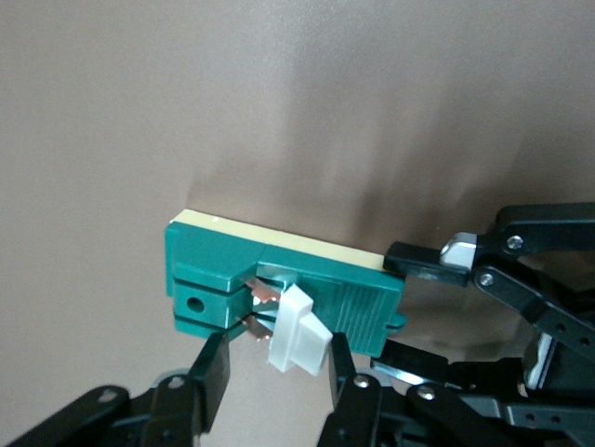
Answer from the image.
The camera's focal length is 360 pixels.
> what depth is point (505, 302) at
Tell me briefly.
The depth of point (505, 302) is 14.9 centimetres.
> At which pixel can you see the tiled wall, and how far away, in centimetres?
The camera can't see the tiled wall from here.
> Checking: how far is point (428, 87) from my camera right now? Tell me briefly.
Relative to the camera, point (428, 87) sits at a depth of 15.0 centimetres.
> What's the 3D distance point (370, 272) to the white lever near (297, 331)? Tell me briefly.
The Euclidean distance from point (370, 272) to the white lever near (297, 331) measures 4.4 centimetres.
